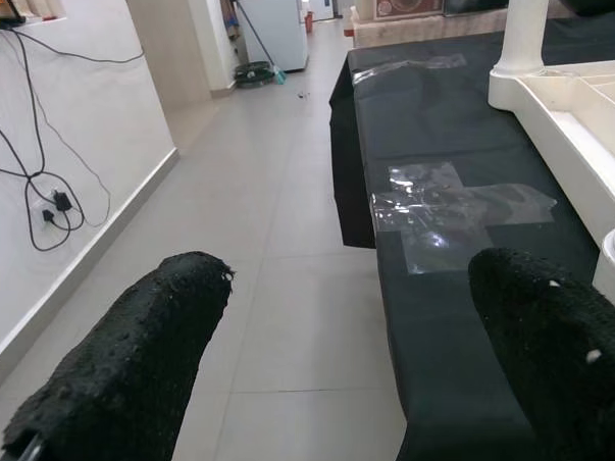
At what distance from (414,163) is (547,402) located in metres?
0.331

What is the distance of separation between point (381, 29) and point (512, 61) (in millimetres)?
835

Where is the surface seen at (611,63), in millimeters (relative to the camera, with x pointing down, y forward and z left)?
(-168, 412, -306)

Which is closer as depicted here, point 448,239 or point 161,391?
point 161,391

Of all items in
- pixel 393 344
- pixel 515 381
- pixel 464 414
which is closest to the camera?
pixel 515 381

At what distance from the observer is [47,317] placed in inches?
55.75

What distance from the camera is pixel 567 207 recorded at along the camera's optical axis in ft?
0.958

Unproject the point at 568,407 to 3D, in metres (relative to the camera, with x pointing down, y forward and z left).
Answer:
(0.028, 0.065, -0.041)

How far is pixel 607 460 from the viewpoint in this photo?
6.0cm

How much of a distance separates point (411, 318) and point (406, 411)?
54 mm

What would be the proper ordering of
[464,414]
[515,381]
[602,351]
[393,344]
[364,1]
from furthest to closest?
[364,1] > [393,344] > [464,414] > [515,381] > [602,351]

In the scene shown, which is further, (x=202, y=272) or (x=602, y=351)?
(x=202, y=272)

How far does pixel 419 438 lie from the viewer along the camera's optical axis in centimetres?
17.2

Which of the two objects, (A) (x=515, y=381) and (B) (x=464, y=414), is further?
(B) (x=464, y=414)

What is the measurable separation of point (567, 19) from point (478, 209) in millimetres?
727

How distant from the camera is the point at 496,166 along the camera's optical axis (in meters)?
0.356

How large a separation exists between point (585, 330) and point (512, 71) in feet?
1.509

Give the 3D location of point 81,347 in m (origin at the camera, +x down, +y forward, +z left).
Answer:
(0.018, 0.064, 0.035)

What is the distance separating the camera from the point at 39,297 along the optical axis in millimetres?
1404

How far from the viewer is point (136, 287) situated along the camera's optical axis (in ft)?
0.259

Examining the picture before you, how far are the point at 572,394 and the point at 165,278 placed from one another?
0.073 metres

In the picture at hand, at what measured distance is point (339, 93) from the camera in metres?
0.893

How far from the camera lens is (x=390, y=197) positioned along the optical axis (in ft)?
1.109
